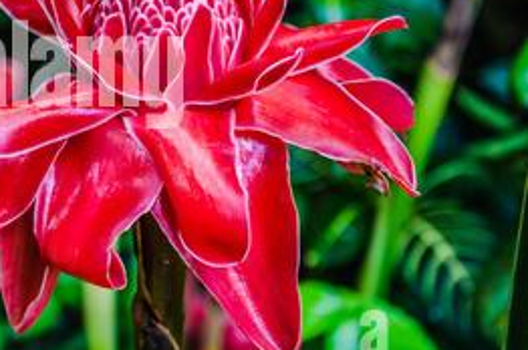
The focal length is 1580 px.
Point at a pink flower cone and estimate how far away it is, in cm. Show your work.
Position in the image: (190, 155)
Endpoints: (1, 256), (400, 19)
Size in the image = √((400 − 1)² + (256 − 19)²) = 464 px
Actual size ≈ 14.7 cm
Depth = focal length × actual size / size in the image = 1580 × 14.7 / 464 = 50.1 cm
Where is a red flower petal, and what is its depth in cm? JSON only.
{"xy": [267, 254], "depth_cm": 49.1}
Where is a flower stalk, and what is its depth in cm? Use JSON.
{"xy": [158, 304], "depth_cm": 50.9}
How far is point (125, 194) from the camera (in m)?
0.488
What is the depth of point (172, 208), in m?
0.487
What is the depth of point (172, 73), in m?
0.512
